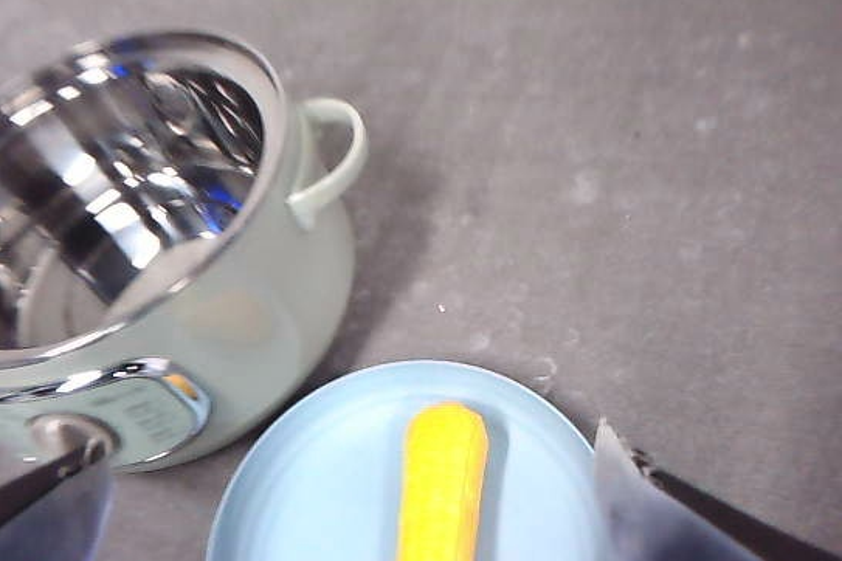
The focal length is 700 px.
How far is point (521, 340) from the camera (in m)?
0.398
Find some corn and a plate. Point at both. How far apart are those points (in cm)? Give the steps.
Corn: at (439, 535), depth ≈ 31.5 cm
Plate: at (300, 552), depth ≈ 35.8 cm
Gap across the image ≈ 7.0 cm
Depth gap = 35.8 - 31.5 = 4.3 cm
Straight-line distance = √(gap across the image² + depth gap²) = √(7.0² + 4.3²) = 8.2 cm
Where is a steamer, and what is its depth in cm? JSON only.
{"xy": [239, 318], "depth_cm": 33.3}
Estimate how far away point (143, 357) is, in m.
0.316
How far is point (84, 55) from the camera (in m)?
0.428
